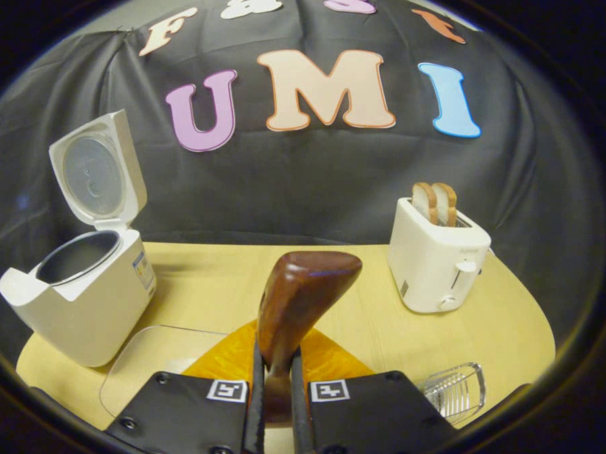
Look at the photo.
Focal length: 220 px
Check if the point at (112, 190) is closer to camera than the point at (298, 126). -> yes
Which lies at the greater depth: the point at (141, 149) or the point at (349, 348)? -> the point at (141, 149)
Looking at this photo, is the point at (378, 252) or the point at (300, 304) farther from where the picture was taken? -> the point at (378, 252)
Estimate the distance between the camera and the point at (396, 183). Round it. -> 60 centimeters
